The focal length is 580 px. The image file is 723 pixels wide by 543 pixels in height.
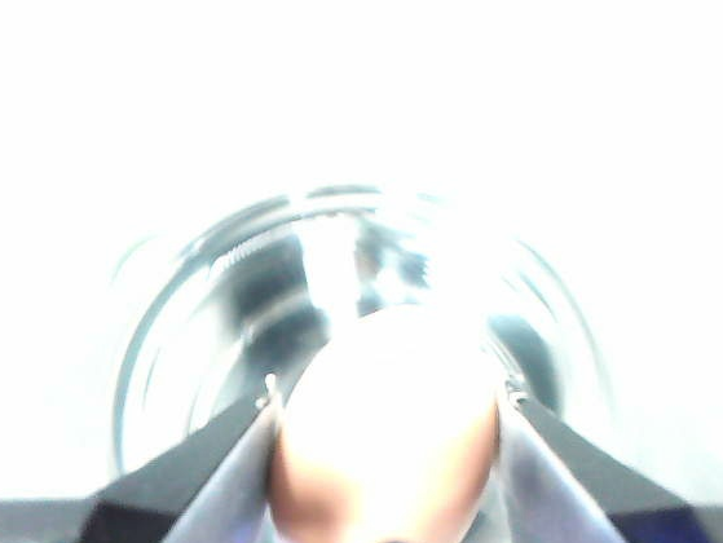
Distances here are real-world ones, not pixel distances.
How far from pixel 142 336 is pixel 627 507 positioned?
0.31 meters

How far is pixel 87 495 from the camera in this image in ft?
0.27

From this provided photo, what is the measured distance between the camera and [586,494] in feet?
0.28

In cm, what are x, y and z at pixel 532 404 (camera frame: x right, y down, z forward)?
(3.5, 2.7, 11.7)

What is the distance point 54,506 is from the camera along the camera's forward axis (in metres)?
0.06

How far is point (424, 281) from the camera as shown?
353 millimetres

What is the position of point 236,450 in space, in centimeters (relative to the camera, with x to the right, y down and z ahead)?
(-2.2, 3.1, 10.1)

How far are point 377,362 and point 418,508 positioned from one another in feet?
0.09

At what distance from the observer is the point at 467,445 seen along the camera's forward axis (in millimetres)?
110

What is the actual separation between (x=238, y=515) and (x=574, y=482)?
59mm

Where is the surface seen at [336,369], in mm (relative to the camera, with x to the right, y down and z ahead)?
(-5, 19, 116)

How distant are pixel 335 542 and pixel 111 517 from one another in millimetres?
43

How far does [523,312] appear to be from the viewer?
34.4 centimetres

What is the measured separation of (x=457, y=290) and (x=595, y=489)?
26.7 cm

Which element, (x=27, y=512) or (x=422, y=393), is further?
(x=422, y=393)

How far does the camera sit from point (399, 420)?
10.7 centimetres

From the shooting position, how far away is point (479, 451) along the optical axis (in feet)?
0.37

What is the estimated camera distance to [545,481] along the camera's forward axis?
10.2 centimetres
